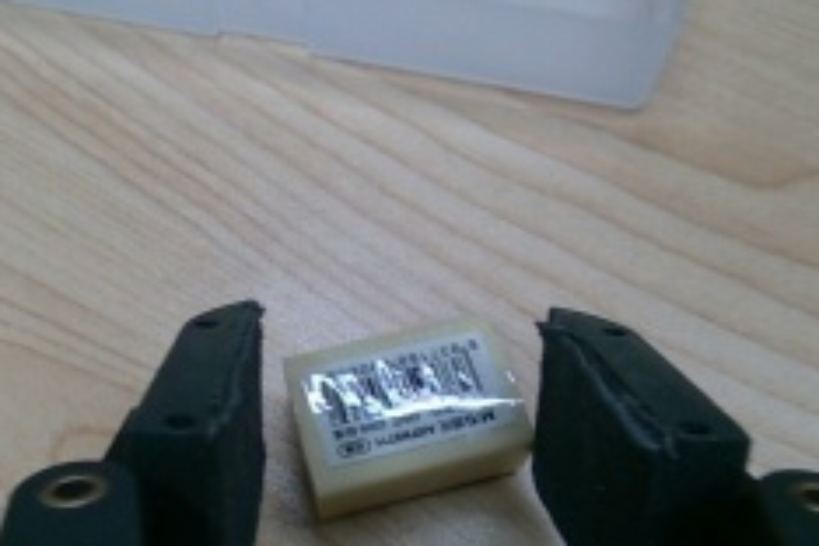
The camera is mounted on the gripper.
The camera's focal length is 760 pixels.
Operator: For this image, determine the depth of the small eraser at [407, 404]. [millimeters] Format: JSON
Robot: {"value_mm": 109}
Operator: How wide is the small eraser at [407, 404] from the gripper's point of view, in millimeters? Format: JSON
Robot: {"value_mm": 31}
